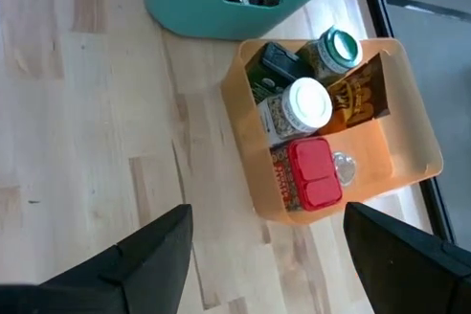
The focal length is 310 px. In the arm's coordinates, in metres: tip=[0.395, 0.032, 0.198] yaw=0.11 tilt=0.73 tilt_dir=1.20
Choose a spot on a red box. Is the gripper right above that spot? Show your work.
Red box: pixel (313, 174)
Where the gripper would land: (172, 241)
Error right in the image: about 0.108 m
Error up in the image: about 0.057 m
Image right, in the arm's axes = (cos(yaw), sin(yaw)) = (cos(0.11), sin(0.11)) = (0.994, 0.110)
Image up, in the arm's axes = (-sin(yaw), cos(yaw)) = (-0.110, 0.994)
Move = error right * image right + error up * image up = 0.108 * (0.994, 0.110) + 0.057 * (-0.110, 0.994) = (0.101, 0.069) m
Goal = tip + move = (0.395, 0.032) + (0.101, 0.069) = (0.496, 0.101) m
Length of the move = sqrt(0.101^2 + 0.069^2) = 0.122 m
Lined up (within 0.02 m)? 0.122 >= 0.02, so no
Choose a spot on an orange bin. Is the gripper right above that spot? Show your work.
Orange bin: pixel (420, 141)
Where the gripper would land: (172, 241)
Error right in the image: about 0.315 m
Error up in the image: about 0.135 m
Image right, in the arm's axes = (cos(yaw), sin(yaw)) = (cos(0.11), sin(0.11)) = (0.994, 0.110)
Image up, in the arm's axes = (-sin(yaw), cos(yaw)) = (-0.110, 0.994)
Move = error right * image right + error up * image up = 0.315 * (0.994, 0.110) + 0.135 * (-0.110, 0.994) = (0.298, 0.169) m
Goal = tip + move = (0.395, 0.032) + (0.298, 0.169) = (0.693, 0.201) m
Length of the move = sqrt(0.298^2 + 0.169^2) = 0.343 m
Lined up (within 0.02 m)? 0.343 >= 0.02, so no
